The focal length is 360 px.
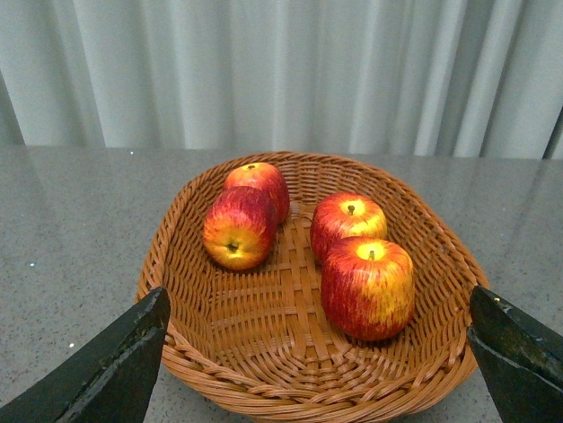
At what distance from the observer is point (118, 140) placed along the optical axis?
659 mm

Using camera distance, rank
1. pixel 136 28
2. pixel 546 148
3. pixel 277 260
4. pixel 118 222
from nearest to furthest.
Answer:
pixel 277 260, pixel 118 222, pixel 136 28, pixel 546 148

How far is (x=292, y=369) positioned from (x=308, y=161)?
0.871 feet

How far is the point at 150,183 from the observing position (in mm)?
524

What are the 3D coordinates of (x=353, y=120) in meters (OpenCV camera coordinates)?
(0.127, -0.160, 0.634)

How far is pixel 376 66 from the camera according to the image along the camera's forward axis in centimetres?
58.9

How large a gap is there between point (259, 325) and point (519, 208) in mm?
402

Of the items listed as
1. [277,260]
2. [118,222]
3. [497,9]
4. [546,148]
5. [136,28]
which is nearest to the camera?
[277,260]

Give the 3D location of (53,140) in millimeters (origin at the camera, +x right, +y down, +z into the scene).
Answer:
(-429, -133, 671)

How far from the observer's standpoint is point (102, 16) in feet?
1.860

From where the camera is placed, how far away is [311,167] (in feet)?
1.455

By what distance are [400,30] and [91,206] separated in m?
0.541

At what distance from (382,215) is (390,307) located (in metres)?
0.102

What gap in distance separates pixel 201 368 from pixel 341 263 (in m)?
0.111

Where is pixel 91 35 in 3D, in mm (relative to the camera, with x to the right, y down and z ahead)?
(-303, -280, 569)

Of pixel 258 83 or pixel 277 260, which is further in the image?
pixel 258 83

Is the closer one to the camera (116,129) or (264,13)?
(264,13)

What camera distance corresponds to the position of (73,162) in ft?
1.959

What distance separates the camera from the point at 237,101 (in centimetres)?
65.8

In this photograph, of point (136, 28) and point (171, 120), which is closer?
point (136, 28)

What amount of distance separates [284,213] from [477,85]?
44.8cm

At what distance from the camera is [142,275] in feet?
0.803

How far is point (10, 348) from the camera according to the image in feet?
0.874
